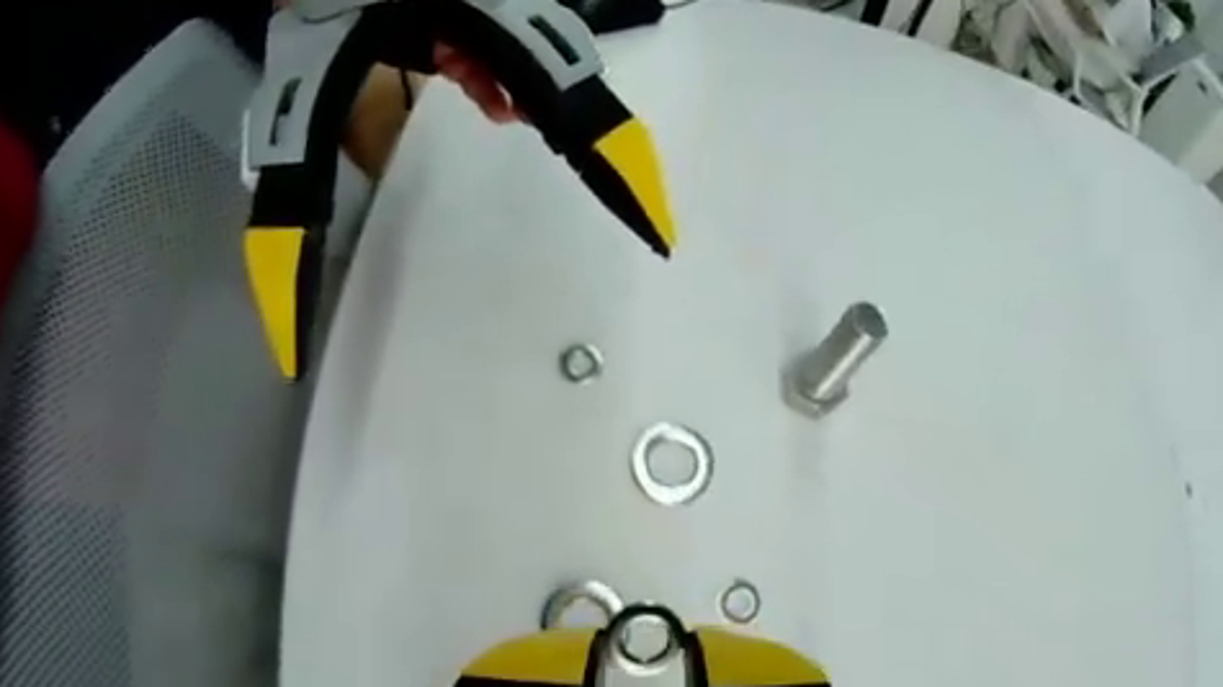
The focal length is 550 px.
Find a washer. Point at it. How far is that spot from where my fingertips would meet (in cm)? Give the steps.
Where the fingertips would meet: at (642, 642), depth ≈ 12.5 cm
Washer: at (665, 433), depth ≈ 24.0 cm
Ahead = object depth − fingertip depth = 24.0 − 12.5 = 11.5 cm
Right of the fingertips ≈ 1.3 cm
Down from the fingertips ≈ -4.4 cm
Straight-line distance = √(ahead² + right² + down²) = √(11.5² + 1.3² + (-4.4)²) = 12.4 cm
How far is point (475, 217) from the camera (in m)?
0.284
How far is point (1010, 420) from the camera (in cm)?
25.6
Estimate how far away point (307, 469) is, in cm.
22.3
